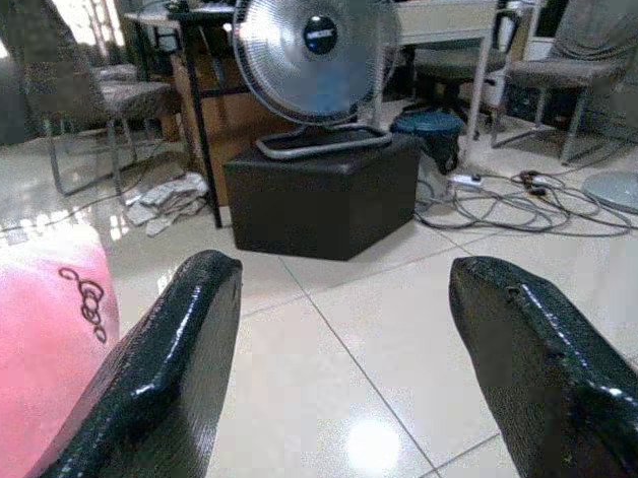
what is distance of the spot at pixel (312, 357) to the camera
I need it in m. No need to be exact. approximately 0.90 m
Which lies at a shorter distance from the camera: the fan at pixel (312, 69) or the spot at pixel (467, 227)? the fan at pixel (312, 69)
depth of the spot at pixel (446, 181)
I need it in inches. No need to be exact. approximately 56 in
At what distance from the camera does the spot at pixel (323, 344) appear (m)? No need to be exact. approximately 0.93 m
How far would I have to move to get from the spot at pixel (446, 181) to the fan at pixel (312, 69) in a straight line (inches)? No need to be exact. approximately 24 in
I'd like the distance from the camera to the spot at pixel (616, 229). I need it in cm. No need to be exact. approximately 125 cm
